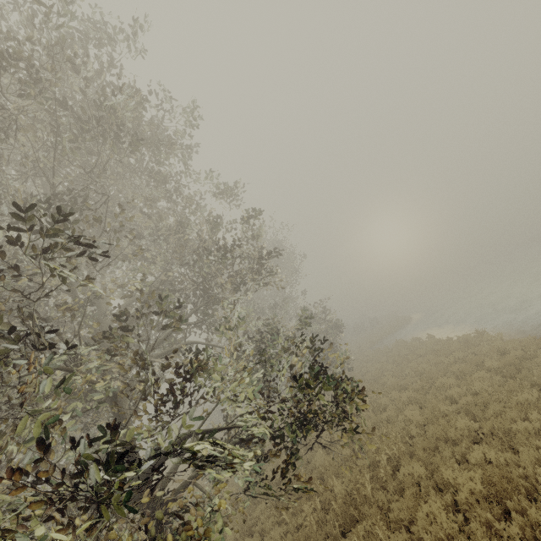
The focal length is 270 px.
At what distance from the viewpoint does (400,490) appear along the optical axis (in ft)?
24.7

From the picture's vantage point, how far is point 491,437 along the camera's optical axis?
757cm

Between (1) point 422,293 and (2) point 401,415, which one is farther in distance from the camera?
(1) point 422,293

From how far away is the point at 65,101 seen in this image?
564 cm

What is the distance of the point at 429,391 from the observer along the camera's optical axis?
12070 millimetres

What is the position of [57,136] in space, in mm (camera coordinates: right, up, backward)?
(-4393, 2769, -5590)

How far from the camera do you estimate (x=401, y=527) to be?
6.27 metres

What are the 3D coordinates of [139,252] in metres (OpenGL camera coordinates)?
(-2.74, 0.38, -5.64)

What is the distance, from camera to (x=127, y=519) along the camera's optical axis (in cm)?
295

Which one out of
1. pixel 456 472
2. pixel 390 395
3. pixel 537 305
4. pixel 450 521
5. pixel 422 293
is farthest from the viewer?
pixel 422 293

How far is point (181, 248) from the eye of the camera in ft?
29.3

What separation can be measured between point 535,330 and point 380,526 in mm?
13681

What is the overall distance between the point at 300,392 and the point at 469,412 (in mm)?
7825

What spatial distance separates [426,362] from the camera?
1562 cm

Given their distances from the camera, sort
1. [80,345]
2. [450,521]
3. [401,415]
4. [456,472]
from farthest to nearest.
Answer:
1. [401,415]
2. [456,472]
3. [450,521]
4. [80,345]

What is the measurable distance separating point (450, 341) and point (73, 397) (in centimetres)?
1993

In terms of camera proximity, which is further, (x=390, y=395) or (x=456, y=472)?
(x=390, y=395)

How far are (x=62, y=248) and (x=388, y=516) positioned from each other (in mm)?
9465

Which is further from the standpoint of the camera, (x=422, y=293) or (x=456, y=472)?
(x=422, y=293)

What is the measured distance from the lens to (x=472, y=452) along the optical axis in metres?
6.94

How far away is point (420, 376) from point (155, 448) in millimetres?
15250
